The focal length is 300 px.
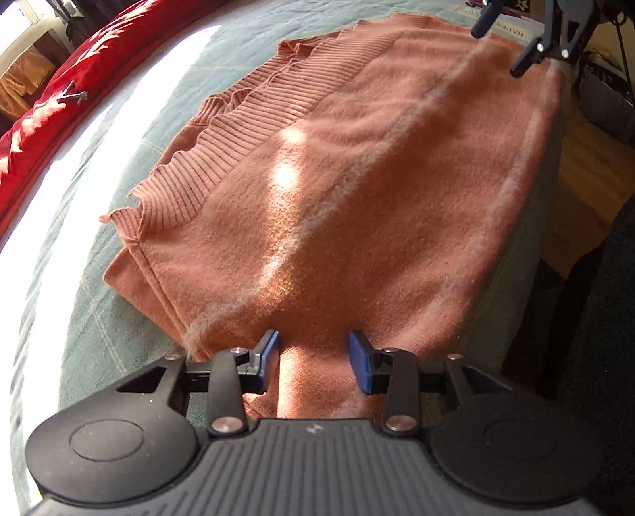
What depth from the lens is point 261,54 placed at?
1.109ft

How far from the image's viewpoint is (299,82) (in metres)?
0.255

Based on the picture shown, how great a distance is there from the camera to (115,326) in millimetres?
207

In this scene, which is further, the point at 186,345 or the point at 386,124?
the point at 386,124

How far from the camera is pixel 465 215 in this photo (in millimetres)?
169

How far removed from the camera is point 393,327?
0.152 metres

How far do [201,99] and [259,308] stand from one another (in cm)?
31.7

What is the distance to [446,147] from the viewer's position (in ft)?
0.625

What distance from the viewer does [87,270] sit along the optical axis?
9.63 inches

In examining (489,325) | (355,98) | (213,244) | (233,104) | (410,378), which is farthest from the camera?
(233,104)

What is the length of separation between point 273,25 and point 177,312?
51.8 cm

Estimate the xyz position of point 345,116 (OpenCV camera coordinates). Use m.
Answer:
(0.024, -0.121, 0.213)

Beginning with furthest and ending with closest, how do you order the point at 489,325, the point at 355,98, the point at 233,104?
1. the point at 233,104
2. the point at 355,98
3. the point at 489,325

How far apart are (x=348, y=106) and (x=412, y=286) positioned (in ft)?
0.524

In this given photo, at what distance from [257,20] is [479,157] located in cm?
54.1

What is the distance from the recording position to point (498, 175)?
0.176m

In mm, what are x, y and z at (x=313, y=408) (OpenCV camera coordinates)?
(-1, 71, 136)

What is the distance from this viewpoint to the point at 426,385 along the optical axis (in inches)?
3.52

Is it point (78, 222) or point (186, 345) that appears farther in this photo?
point (78, 222)

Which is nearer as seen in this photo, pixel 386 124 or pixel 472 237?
pixel 472 237

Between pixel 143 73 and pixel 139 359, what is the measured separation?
609mm

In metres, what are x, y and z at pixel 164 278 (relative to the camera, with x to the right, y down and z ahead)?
(-0.103, 0.008, 0.182)

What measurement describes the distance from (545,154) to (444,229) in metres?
0.143
